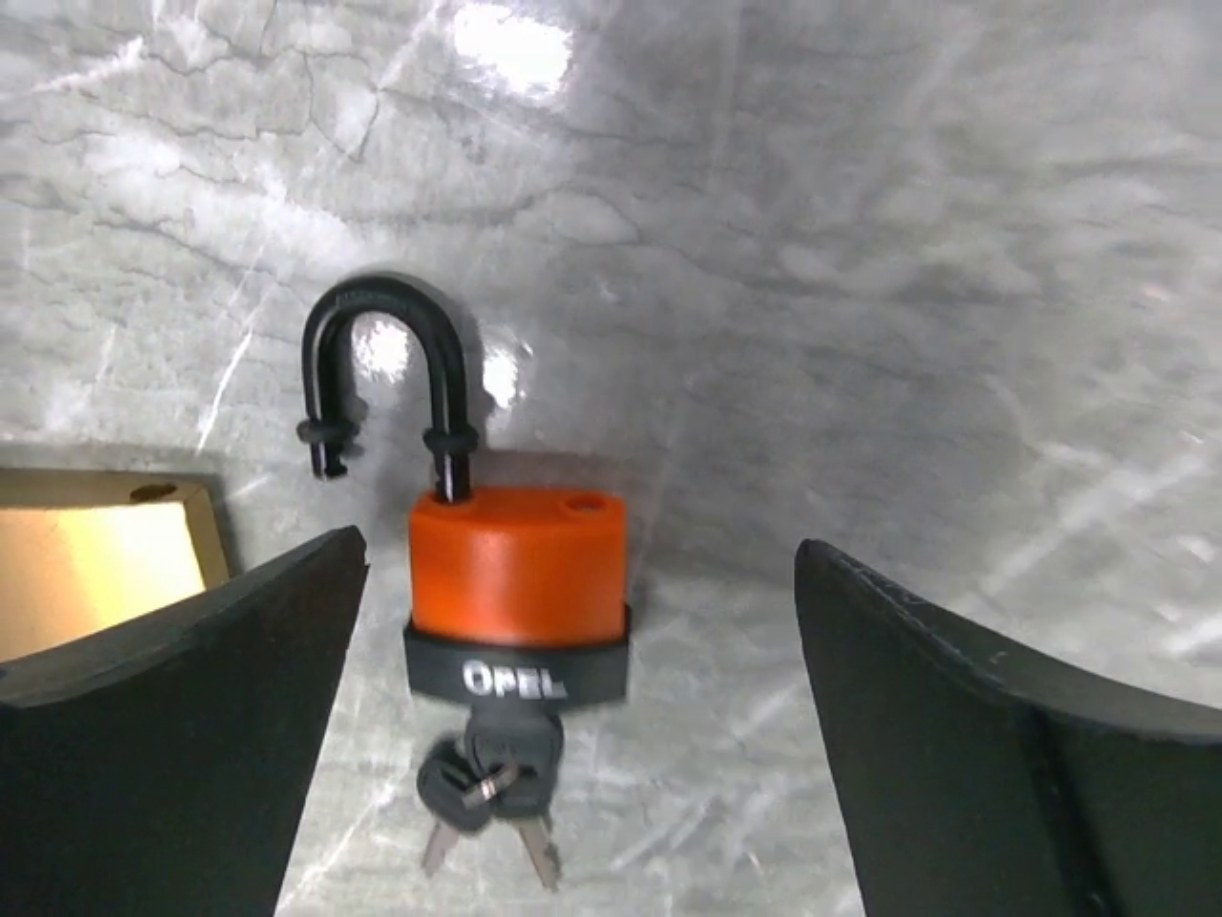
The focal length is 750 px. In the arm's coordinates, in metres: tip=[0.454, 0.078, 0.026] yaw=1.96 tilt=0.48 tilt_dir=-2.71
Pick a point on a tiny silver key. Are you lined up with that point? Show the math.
Tiny silver key: at (506, 742)
Going straight down, the gripper lands at: (578, 552)
Error right in the picture ≈ -0.016 m
Error up in the picture ≈ -0.046 m
Picture right, in the arm's axes = (cos(yaw), sin(yaw)) = (cos(1.96), sin(1.96)) = (-0.379, 0.925)
Picture up, in the arm's axes = (-sin(yaw), cos(yaw)) = (-0.925, -0.379)
Move = error right × picture right + error up × picture up = -0.016 × (-0.379, 0.925) + (-0.046) × (-0.925, -0.379) = (0.049, 0.003) m
Goal = tip + move = (0.454, 0.078) + (0.049, 0.003) = (0.503, 0.081) m
Distance to move = √(0.049² + 0.003²) = 0.049 m
Lined up (within 0.02 m)? 0.049 ≥ 0.02, so no
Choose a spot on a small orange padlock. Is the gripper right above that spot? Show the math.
Small orange padlock: at (516, 564)
Going straight down, the gripper lands at: (578, 552)
Error right in the picture ≈ -0.011 m
Error up in the picture ≈ 0.002 m
Picture right, in the arm's axes = (cos(yaw), sin(yaw)) = (cos(1.96), sin(1.96)) = (-0.379, 0.925)
Picture up, in the arm's axes = (-sin(yaw), cos(yaw)) = (-0.925, -0.379)
Move = error right × picture right + error up × picture up = -0.011 × (-0.379, 0.925) + 0.002 × (-0.925, -0.379) = (0.002, -0.011) m
Goal = tip + move = (0.454, 0.078) + (0.002, -0.011) = (0.456, 0.067) m
Distance to move = √(0.002² + (-0.011)²) = 0.011 m
Lined up (within 0.02 m)? 0.011 < 0.02, so yes
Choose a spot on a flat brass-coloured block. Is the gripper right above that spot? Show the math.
Flat brass-coloured block: at (96, 554)
Going straight down, the gripper lands at: (578, 552)
Error right in the picture ≈ -0.098 m
Error up in the picture ≈ -0.001 m
Picture right, in the arm's axes = (cos(yaw), sin(yaw)) = (cos(1.96), sin(1.96)) = (-0.379, 0.925)
Picture up, in the arm's axes = (-sin(yaw), cos(yaw)) = (-0.925, -0.379)
Move = error right × picture right + error up × picture up = -0.098 × (-0.379, 0.925) + (-0.001) × (-0.925, -0.379) = (0.038, -0.090) m
Goal = tip + move = (0.454, 0.078) + (0.038, -0.090) = (0.492, -0.012) m
Distance to move = √(0.038² + (-0.090)²) = 0.098 m
Lined up (within 0.02 m)? 0.098 ≥ 0.02, so no
